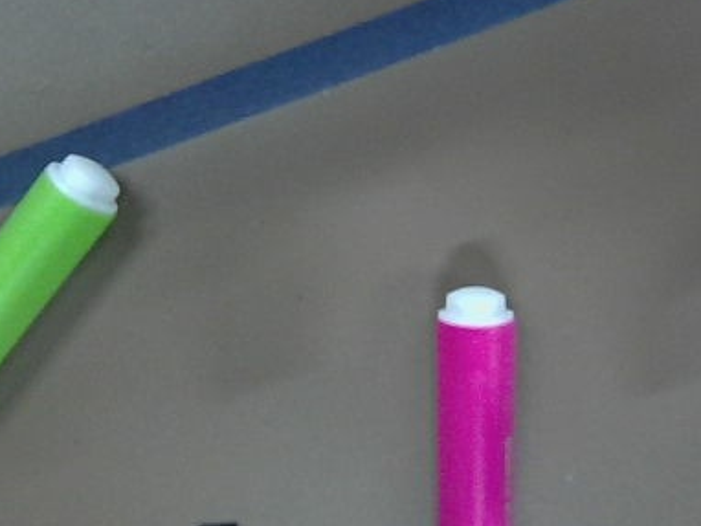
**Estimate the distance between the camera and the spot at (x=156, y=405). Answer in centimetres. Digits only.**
18.3

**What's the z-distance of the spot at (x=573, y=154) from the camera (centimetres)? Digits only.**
17.1

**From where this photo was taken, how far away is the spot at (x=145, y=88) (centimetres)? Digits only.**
17.6

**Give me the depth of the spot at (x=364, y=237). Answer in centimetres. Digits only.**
17.6

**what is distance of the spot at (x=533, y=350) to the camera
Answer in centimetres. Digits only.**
17.7

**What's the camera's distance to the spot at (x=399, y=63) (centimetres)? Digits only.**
17.2

